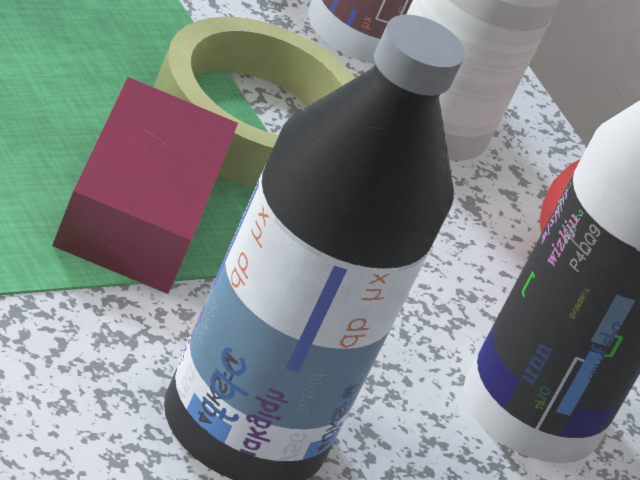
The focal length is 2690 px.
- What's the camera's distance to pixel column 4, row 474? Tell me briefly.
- About 39.6in from the camera.
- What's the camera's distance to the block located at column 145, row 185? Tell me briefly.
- About 44.0in from the camera.
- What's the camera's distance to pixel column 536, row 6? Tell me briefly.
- About 48.0in from the camera.
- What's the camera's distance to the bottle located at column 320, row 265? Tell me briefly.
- About 38.7in from the camera.
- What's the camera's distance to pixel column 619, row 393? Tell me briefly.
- About 43.7in from the camera.
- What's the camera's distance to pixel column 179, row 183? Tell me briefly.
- About 44.4in from the camera.
